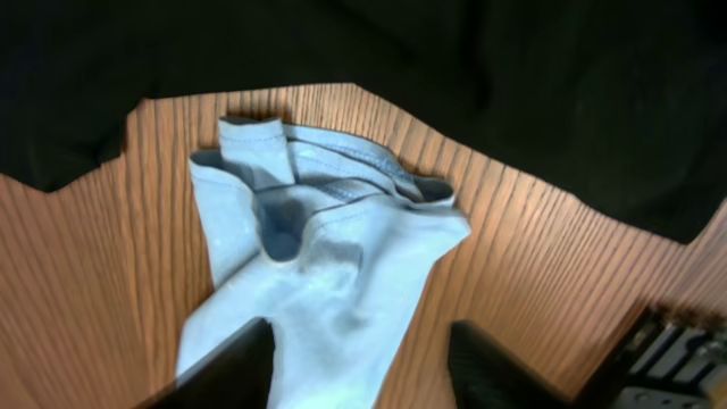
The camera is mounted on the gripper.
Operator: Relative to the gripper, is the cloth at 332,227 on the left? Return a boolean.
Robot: True
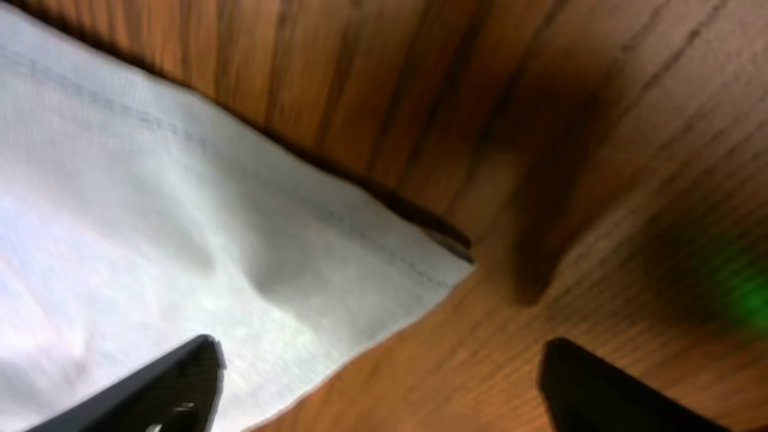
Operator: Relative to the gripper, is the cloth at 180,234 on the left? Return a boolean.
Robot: True
